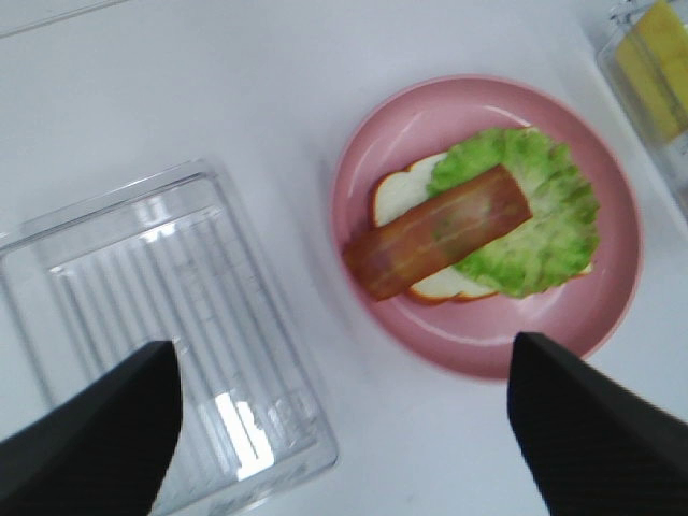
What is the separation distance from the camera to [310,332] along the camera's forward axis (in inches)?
13.89

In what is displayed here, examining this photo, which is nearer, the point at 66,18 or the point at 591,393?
the point at 591,393

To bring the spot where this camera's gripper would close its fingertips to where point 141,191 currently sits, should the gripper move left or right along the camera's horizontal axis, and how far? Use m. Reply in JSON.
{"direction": "left", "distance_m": 0.117}

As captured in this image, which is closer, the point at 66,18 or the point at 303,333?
the point at 303,333

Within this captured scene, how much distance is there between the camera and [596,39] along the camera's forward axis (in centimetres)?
42.1

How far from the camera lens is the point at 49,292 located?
0.343m

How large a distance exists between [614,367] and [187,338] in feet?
0.946

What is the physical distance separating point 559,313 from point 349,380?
149 mm

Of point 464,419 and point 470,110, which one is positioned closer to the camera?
point 464,419

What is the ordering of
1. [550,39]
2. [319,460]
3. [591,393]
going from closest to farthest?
1. [591,393]
2. [319,460]
3. [550,39]

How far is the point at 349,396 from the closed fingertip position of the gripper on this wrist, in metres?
0.238

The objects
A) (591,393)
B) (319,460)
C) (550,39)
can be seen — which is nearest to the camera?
(591,393)

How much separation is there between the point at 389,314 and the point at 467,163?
113 mm

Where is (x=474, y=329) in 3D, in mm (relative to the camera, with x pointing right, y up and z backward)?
(89, -64, -358)

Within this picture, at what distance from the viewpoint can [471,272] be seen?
1.121ft

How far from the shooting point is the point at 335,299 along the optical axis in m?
0.359

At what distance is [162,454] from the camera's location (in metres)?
0.109

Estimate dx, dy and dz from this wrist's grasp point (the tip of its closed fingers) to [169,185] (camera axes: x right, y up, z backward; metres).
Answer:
(-0.102, 0.061, -0.194)

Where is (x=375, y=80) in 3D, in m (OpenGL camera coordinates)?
(0.025, 0.115, -0.395)

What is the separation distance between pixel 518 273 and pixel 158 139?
25.9 centimetres

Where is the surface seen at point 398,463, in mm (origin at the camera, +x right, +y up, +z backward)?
(36, -147, -341)

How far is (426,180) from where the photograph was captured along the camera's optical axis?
0.354m

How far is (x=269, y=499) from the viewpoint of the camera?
1.086ft

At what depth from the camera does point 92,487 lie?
0.081m

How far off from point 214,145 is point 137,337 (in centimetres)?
13.8

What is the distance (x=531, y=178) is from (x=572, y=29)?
5.81 inches

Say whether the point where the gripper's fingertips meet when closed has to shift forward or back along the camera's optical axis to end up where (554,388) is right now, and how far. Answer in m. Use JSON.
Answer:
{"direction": "back", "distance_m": 0.021}
